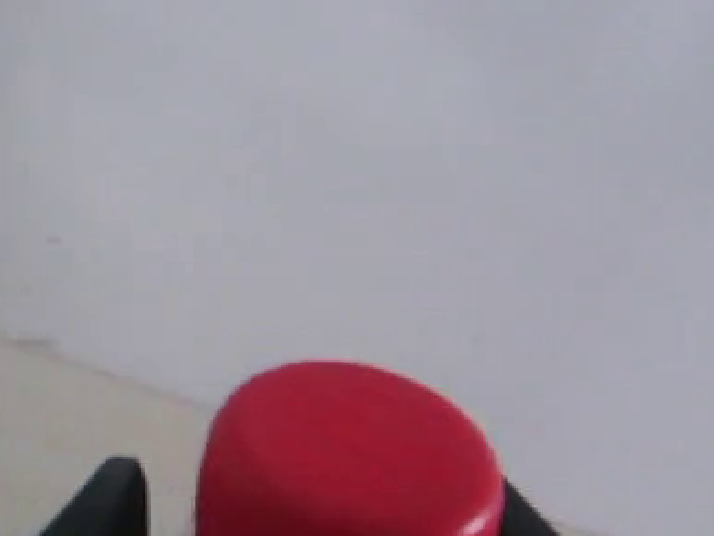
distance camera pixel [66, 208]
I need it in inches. 17 in.
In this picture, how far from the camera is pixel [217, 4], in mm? 380 mm.
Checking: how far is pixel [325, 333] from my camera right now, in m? 0.48 m.
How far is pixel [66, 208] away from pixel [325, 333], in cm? 15 cm.
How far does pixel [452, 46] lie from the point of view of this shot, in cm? 40 cm.
